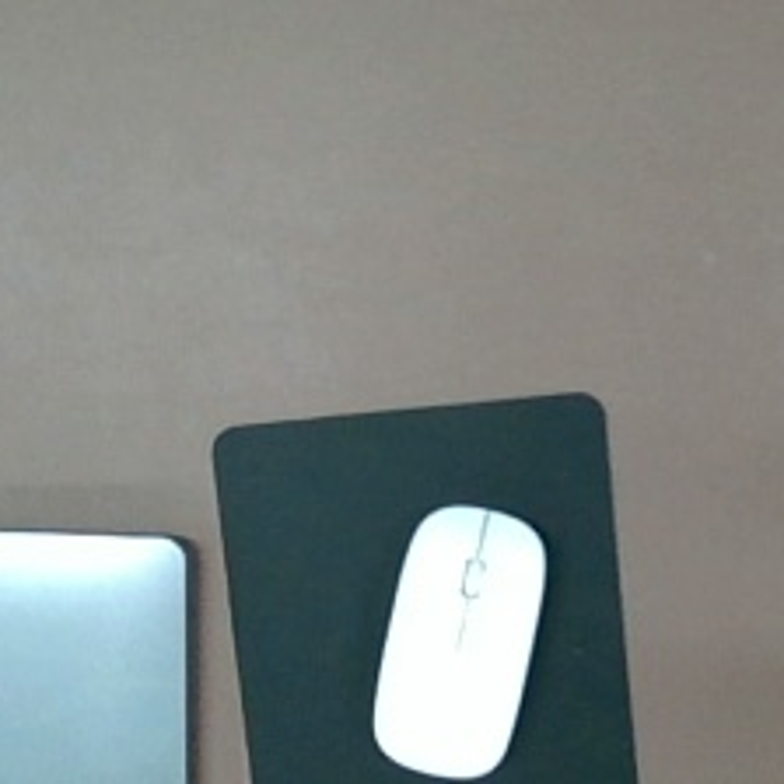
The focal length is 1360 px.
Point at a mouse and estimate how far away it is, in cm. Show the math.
Location: (463, 645)
Endpoints: (431, 776), (488, 509)
Size in the image = √((488 − 431)² + (776 − 509)²) = 273 px
True size ≈ 11.3 cm
Distance = focal length × true size / size in the image = 1360 × 11.3 / 273 = 56.3 cm
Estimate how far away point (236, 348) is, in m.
0.56
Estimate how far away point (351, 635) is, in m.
0.57
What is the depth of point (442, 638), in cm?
54.7
